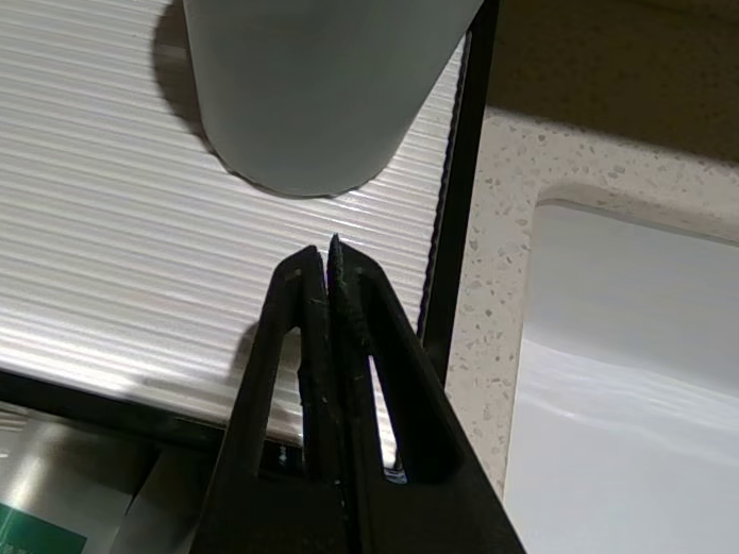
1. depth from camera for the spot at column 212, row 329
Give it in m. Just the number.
0.171
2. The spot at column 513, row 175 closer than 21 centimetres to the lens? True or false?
False.
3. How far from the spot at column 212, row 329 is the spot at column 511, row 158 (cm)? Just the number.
17.3
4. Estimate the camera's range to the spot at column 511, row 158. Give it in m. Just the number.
0.300
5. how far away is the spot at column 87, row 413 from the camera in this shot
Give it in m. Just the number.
0.155
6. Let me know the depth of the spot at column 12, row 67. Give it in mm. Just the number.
194
